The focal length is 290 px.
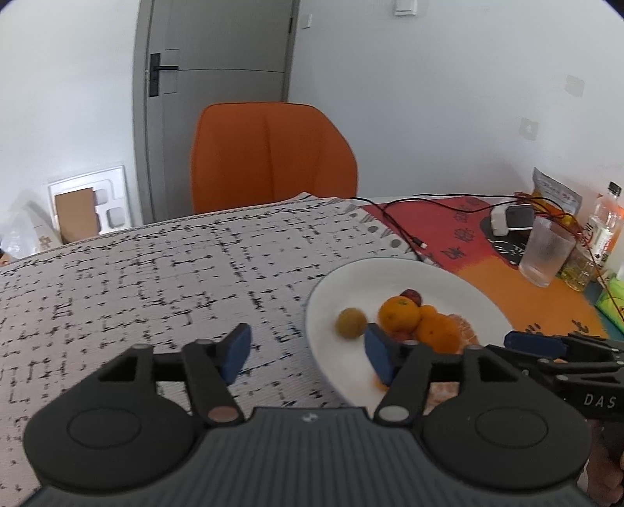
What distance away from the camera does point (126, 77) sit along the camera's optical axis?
3.323 ft

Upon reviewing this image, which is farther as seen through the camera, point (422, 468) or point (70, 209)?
point (70, 209)

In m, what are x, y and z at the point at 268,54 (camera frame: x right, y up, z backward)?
(-0.233, 1.166, -1.328)

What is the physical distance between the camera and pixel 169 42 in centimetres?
102.2

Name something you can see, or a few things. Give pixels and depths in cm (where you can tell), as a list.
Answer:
- white charger [511,220]: 49.8 cm
- brownish-green fruit [351,323]: 24.2 cm
- plate [339,281]: 27.5 cm
- orange chair [273,156]: 73.2 cm
- bottle [605,218]

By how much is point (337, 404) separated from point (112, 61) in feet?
5.391

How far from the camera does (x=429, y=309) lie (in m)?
0.256

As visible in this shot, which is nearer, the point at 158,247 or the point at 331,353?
the point at 331,353

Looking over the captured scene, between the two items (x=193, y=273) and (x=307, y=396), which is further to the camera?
(x=193, y=273)

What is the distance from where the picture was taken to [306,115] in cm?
74.9

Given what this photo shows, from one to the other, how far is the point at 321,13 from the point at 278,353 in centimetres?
159.4

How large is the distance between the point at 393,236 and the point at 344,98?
1022mm

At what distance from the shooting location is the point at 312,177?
788mm

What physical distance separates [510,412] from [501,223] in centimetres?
59.2

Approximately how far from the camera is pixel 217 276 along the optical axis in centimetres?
30.8

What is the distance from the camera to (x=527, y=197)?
20.69 inches

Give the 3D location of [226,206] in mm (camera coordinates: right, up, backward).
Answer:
(-184, 120, -615)
